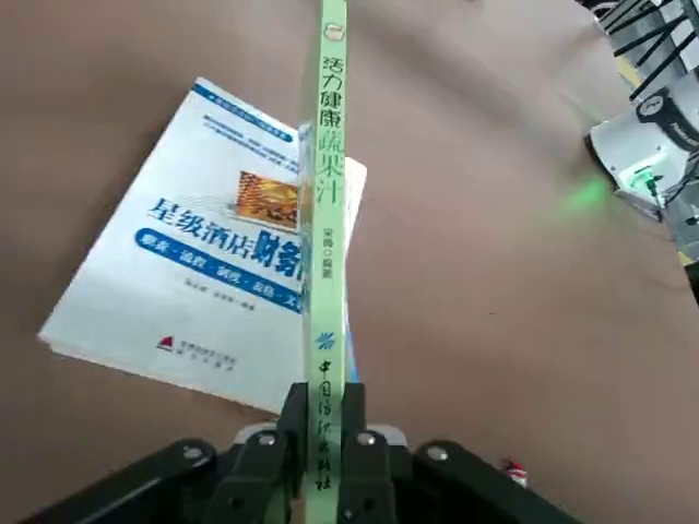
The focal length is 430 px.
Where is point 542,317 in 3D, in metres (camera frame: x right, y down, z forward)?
(0.245, 0.063, 0.541)

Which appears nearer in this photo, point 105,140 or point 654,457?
point 105,140

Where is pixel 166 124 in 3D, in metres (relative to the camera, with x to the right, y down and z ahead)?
(-0.166, -0.129, 0.378)

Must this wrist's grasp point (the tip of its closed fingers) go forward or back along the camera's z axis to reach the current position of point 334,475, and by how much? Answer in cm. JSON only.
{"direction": "back", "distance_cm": 2.4}

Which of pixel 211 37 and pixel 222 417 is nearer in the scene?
pixel 222 417

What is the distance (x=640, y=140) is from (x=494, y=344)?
1.844 feet

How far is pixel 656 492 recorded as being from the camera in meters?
0.515

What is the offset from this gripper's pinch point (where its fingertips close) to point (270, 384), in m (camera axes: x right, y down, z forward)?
(-0.047, 0.029, 0.133)

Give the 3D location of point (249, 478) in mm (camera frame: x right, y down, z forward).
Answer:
(-22, 45, 90)

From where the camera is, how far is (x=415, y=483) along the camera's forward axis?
100 mm

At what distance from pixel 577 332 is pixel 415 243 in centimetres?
27.2

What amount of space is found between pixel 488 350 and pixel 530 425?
89mm

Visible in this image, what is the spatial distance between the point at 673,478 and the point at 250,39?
0.754 m

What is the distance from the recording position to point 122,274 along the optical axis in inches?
10.72

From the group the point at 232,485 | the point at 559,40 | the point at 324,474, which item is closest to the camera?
the point at 232,485

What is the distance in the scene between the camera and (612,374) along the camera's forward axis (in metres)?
0.568

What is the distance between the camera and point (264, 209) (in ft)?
1.113

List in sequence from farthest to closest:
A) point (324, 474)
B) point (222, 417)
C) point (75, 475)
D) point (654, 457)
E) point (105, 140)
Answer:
point (654, 457), point (105, 140), point (222, 417), point (75, 475), point (324, 474)

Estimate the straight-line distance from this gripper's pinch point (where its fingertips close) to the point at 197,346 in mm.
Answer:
151

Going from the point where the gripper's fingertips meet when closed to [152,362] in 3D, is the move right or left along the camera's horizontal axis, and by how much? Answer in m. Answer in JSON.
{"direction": "left", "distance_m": 0.115}

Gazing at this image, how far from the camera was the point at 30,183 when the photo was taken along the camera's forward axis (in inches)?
11.92

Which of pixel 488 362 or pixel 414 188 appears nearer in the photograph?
pixel 488 362

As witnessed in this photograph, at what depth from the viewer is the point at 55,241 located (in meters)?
0.296

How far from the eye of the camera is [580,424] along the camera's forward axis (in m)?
0.495

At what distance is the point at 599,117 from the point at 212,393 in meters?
1.001

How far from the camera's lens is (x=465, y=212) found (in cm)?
54.9

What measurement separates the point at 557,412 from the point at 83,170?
20.90 inches
